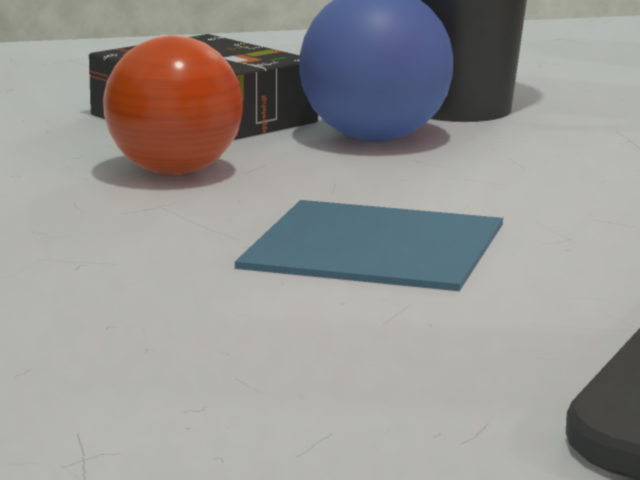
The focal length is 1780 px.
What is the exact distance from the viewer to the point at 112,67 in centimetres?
80.8

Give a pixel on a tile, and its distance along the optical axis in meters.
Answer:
[373, 245], 0.635 meters

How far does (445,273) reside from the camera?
23.86 inches

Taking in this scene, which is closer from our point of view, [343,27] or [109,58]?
[343,27]

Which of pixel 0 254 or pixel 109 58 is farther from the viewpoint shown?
pixel 109 58

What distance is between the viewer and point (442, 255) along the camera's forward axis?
0.62 metres

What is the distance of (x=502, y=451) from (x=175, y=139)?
0.27 meters

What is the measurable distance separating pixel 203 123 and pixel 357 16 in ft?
0.30

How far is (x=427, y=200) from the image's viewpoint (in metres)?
0.70

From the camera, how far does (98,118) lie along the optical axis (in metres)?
0.82

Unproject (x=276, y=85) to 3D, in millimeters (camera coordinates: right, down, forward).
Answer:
(-19, -69, 796)

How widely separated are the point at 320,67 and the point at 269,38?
0.25m

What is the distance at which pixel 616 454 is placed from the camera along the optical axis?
45.7 cm

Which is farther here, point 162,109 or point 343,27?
point 343,27

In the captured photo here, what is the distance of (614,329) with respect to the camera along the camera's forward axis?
1.847 ft

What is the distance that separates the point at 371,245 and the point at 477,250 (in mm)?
38

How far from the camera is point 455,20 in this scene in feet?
2.63

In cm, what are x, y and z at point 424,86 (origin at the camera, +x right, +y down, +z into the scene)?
(4.4, -6.5, 75.6)
